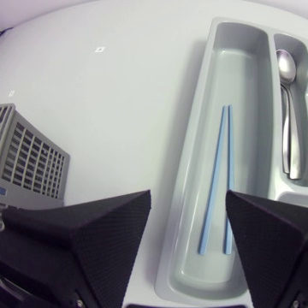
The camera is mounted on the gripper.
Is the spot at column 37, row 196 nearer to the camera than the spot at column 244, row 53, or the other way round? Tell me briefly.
Looks like the spot at column 37, row 196.

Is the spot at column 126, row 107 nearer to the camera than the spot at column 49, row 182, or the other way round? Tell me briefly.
Looks like the spot at column 49, row 182.

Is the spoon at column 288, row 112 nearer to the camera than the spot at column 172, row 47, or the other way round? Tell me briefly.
Looks like the spoon at column 288, row 112.

